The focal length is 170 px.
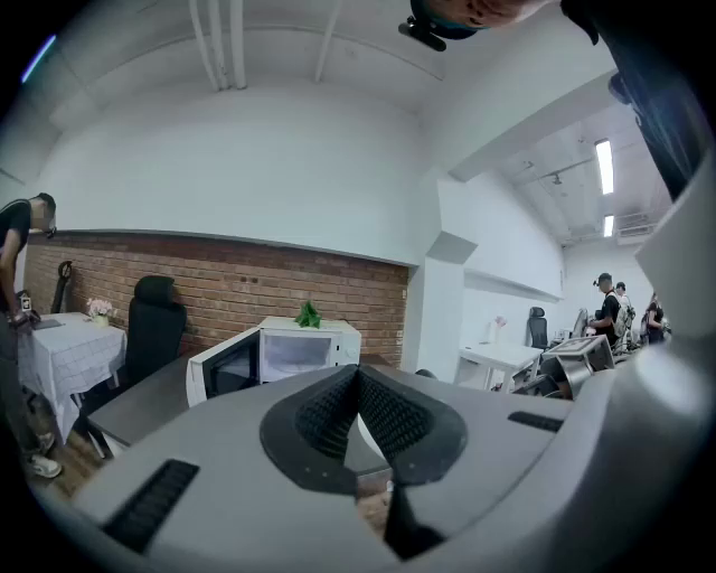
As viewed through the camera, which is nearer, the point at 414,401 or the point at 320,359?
the point at 414,401

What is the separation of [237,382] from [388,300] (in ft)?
3.30

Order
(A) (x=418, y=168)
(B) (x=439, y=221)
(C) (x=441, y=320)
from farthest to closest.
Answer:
1. (A) (x=418, y=168)
2. (C) (x=441, y=320)
3. (B) (x=439, y=221)

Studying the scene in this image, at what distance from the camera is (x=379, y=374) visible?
0.309ft

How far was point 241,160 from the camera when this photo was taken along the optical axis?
778 mm

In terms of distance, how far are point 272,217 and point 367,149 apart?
0.88 meters

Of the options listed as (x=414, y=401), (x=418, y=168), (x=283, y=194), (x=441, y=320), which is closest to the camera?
(x=414, y=401)

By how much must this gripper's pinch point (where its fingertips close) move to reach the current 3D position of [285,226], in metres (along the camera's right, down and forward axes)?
(-0.406, -0.375, 0.755)

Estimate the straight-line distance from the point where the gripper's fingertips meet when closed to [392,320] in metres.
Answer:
1.14

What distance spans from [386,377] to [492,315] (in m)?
2.23

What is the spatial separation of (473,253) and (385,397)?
1740 mm

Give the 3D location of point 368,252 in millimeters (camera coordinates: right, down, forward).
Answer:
(66, -200, 1023)

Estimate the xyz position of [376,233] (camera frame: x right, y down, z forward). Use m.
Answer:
(0.119, -0.329, 1.048)

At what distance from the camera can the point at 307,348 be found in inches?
34.87

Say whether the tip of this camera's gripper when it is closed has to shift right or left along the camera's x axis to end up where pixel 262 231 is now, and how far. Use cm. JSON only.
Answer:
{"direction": "left", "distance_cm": 52.5}

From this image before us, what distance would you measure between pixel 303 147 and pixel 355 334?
3.939ft

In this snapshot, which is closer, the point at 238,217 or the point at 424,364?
the point at 238,217

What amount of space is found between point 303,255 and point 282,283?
0.22 meters

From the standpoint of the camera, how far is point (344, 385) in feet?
0.29

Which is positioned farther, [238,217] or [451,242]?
[451,242]

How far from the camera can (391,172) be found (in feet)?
3.69

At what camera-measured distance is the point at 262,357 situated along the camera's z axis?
1.905 ft

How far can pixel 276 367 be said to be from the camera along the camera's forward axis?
657 millimetres

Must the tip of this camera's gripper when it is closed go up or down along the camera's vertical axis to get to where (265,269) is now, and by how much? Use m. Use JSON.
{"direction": "up", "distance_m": 0.147}

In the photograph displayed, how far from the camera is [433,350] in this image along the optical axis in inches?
42.81

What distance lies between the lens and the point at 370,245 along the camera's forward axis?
1031 millimetres

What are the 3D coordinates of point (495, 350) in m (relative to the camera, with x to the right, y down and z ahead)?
(1.247, 0.603, 1.229)
